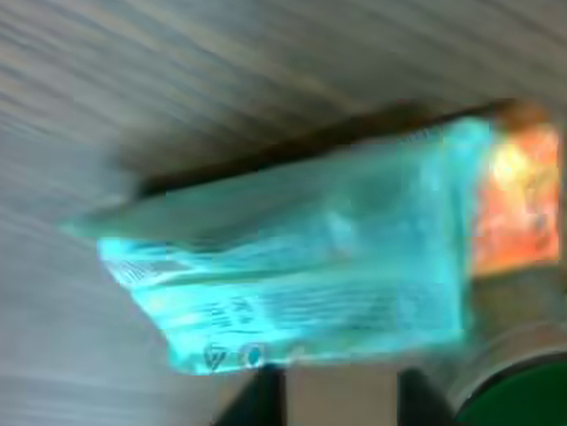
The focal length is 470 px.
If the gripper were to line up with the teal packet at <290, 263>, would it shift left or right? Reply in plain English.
To grasp the teal packet at <290, 263>, the jaws have to slide left.
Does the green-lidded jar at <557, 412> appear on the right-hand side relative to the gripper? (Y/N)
Y.
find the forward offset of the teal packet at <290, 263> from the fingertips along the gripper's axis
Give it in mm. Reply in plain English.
Along where the gripper points, the separation between its tips and the teal packet at <290, 263> is 57 millimeters.
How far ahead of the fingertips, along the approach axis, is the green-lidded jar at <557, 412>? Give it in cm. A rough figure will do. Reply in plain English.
For the fingertips to be even with the green-lidded jar at <557, 412>, the arm must advance 3 centimeters.
